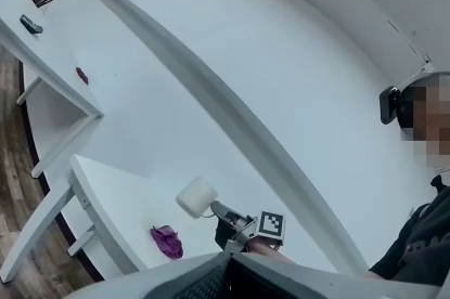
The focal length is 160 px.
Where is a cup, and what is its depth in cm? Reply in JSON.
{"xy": [196, 195], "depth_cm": 41.7}
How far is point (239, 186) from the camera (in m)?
0.978
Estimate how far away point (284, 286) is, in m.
0.065
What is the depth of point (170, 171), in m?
0.947
